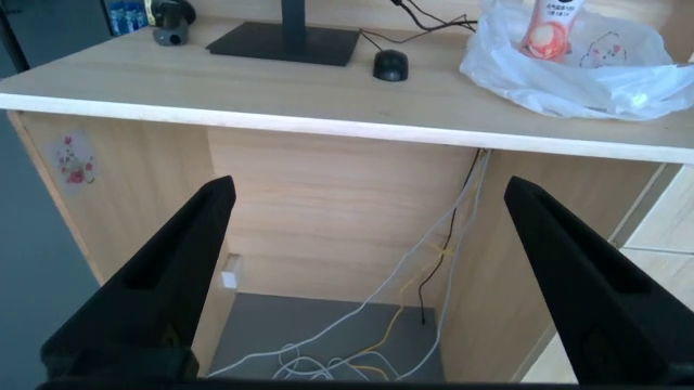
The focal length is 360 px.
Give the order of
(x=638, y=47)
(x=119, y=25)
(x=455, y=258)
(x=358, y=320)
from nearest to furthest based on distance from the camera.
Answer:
(x=638, y=47), (x=455, y=258), (x=358, y=320), (x=119, y=25)

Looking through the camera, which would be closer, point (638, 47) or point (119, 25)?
point (638, 47)

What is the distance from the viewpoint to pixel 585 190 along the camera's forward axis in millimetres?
541

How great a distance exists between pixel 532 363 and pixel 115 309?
0.76m

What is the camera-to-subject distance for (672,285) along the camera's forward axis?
516 millimetres

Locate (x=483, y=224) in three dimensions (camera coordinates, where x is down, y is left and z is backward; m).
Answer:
(0.051, -0.353, -0.896)

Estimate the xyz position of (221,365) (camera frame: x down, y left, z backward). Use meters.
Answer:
(0.515, 0.390, -1.139)

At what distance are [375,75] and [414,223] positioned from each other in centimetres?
62.4

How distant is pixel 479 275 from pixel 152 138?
0.82 meters

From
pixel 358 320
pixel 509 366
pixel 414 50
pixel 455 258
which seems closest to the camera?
pixel 414 50

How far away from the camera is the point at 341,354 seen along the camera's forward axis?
1153 mm

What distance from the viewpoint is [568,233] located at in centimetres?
10.1

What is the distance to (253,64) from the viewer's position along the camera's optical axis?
0.53 metres

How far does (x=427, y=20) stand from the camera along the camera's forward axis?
76.9 centimetres

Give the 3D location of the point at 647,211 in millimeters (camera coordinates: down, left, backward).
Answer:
(8, -378, -436)

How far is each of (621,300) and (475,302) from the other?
91.7 cm

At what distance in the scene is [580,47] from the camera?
0.57m

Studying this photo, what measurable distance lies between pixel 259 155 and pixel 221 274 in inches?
17.73

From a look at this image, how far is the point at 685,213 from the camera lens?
433mm

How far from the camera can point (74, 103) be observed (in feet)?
1.29

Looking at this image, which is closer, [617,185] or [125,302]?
[125,302]

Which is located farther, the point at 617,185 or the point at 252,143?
the point at 252,143

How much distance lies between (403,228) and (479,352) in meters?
0.39
